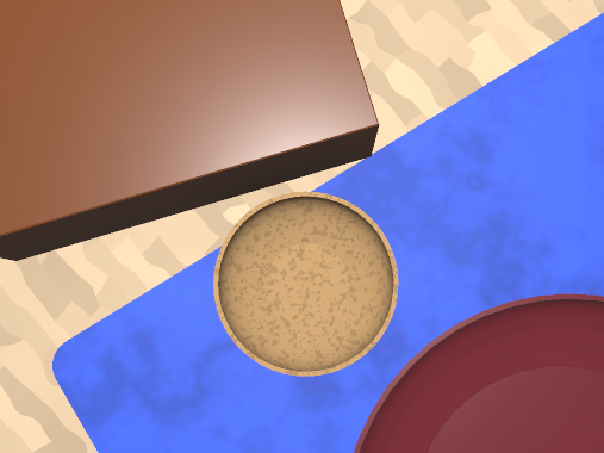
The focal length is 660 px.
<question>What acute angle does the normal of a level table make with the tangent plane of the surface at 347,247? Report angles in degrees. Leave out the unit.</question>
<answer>61</answer>
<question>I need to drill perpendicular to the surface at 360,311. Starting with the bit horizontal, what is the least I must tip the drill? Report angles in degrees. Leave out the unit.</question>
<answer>59</answer>
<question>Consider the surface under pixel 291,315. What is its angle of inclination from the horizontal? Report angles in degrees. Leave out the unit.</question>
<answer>0</answer>
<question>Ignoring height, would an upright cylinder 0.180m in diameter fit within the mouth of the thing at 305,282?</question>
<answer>No.</answer>
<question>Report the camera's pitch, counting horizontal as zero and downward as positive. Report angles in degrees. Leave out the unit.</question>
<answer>81</answer>
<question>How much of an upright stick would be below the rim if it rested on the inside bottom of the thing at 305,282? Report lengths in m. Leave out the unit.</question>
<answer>0.029</answer>
